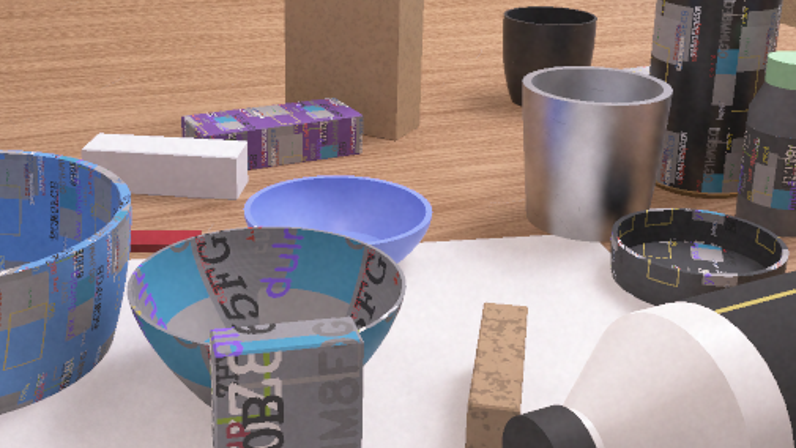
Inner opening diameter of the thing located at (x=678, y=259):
7.3 cm
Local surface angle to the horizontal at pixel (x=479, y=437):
90 degrees
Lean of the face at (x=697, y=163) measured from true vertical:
0 degrees
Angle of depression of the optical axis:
23 degrees
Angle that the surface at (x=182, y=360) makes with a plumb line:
25 degrees
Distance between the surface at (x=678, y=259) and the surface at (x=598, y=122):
7.6 cm
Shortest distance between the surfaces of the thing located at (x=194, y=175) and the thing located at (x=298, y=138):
0.5 cm
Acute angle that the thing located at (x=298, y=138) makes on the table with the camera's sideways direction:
28 degrees
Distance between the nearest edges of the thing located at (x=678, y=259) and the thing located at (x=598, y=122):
0.9 cm
